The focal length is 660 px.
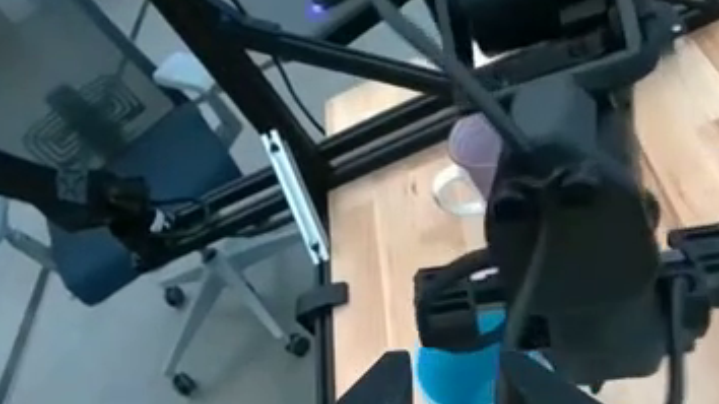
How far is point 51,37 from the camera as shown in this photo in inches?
68.82

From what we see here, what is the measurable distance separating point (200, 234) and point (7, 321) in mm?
2210

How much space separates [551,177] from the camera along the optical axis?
223 mm

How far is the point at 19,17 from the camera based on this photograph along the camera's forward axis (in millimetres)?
1707

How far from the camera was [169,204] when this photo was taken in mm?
893

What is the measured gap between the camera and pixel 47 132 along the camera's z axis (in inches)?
69.88

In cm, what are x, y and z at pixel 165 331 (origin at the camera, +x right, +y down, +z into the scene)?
(-62.4, 42.3, 213.9)

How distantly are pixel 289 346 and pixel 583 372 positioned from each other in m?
1.580

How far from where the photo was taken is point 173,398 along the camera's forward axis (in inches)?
75.30

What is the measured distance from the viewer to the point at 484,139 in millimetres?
585

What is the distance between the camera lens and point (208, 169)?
163.6 cm

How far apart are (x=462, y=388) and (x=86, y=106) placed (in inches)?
63.18

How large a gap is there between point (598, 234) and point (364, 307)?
1.449 feet

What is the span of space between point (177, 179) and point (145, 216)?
0.841m

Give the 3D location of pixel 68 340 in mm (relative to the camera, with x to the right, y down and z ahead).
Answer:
(-1039, 497, 2374)

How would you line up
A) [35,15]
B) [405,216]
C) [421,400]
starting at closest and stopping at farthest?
[421,400]
[405,216]
[35,15]

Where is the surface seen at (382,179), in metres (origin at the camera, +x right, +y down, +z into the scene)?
(0.028, -0.025, 0.770)

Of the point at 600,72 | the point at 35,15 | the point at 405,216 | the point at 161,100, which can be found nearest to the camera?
the point at 600,72

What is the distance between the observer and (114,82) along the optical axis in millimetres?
1843

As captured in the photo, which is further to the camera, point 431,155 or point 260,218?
point 260,218

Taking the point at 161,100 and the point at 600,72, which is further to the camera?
the point at 161,100

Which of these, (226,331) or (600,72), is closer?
(600,72)

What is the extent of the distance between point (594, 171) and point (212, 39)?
527 mm
